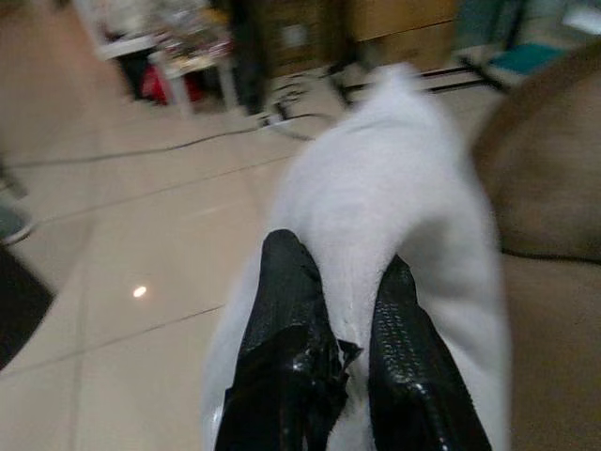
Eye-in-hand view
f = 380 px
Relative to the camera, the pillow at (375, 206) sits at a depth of 7.7 cm.
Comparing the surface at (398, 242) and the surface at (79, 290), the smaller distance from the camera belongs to the surface at (398, 242).
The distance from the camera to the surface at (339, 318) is 6.3 cm.
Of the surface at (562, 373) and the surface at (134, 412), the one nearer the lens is the surface at (562, 373).
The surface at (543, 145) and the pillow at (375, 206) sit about 54.2 cm from each other.
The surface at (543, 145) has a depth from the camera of 51.2 cm.
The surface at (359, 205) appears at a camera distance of 7.7 cm.
